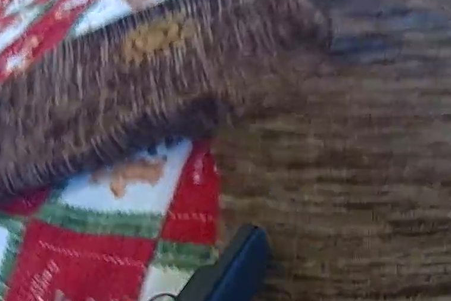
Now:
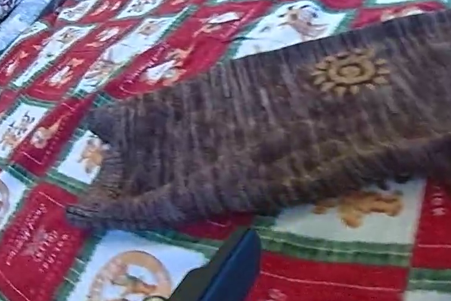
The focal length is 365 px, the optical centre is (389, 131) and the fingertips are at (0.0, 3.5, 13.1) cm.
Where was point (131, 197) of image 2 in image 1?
out of view
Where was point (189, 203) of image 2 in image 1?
out of view
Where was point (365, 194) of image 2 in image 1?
[136, 161]
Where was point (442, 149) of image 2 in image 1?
[202, 107]
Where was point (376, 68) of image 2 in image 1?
[179, 31]
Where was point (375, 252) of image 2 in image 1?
[131, 222]
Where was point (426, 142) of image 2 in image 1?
[181, 101]
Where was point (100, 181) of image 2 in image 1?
out of view
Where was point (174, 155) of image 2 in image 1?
[2, 139]
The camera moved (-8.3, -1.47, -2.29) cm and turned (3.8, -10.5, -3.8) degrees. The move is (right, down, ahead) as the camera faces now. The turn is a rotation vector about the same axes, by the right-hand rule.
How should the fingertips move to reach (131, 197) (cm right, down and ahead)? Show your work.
Same point in image 1: out of view, so can't triangulate
Depth ≈ 16.7 cm
Right of the camera ≈ -14.7 cm
Down from the camera ≈ 3.8 cm
From the fingertips = (right, down, depth) − fingertips = (-14.7, 3.8, 16.7) − (0.0, 3.5, 13.1) = (-14.7, 0.3, 3.6) cm
Is that point where the fingertips would close? no
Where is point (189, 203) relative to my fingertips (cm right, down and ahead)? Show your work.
Same point in image 1: out of view, so can't triangulate
Depth ≈ 16.2 cm
Right of the camera ≈ -10.1 cm
Down from the camera ≈ 3.6 cm
From the fingertips = (right, down, depth) − fingertips = (-10.1, 3.6, 16.2) − (0.0, 3.5, 13.1) = (-10.1, 0.1, 3.1) cm
Is that point where the fingertips would close? no
